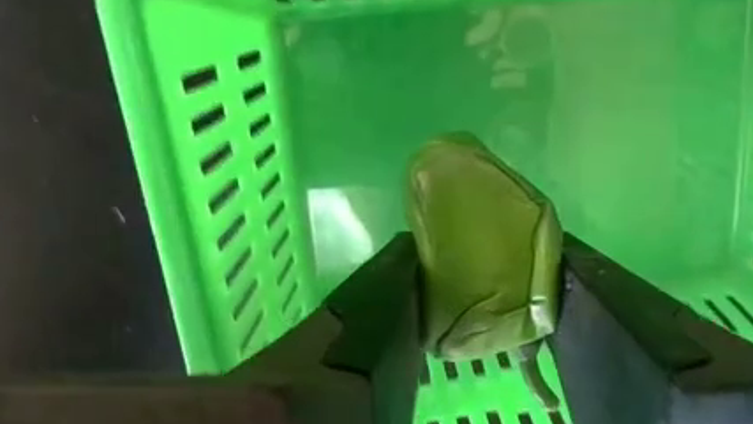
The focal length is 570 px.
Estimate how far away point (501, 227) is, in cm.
9.1
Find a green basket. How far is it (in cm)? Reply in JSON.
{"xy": [713, 57], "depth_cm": 15.4}
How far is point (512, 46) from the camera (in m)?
0.14
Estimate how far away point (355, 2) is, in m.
0.13
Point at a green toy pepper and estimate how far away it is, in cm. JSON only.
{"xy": [482, 216], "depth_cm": 9.1}
